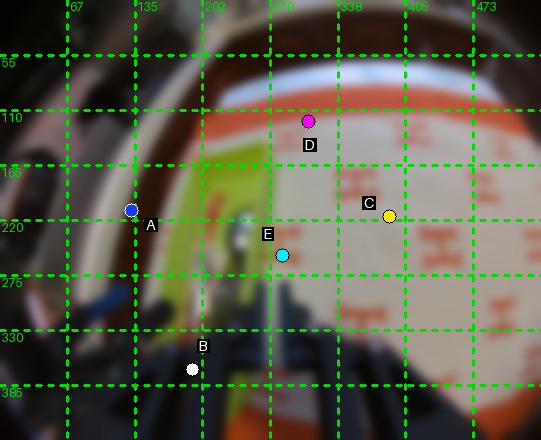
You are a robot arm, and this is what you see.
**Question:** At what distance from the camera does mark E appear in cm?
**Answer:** about 21.8 centimeters

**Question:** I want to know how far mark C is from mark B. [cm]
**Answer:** about 20.6 centimeters

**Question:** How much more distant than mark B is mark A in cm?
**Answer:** about 25.3 centimeters

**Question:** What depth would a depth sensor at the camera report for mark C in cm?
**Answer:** about 18.5 centimeters

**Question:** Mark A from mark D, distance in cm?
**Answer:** about 33.8 centimeters

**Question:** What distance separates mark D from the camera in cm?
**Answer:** about 26.9 centimeters

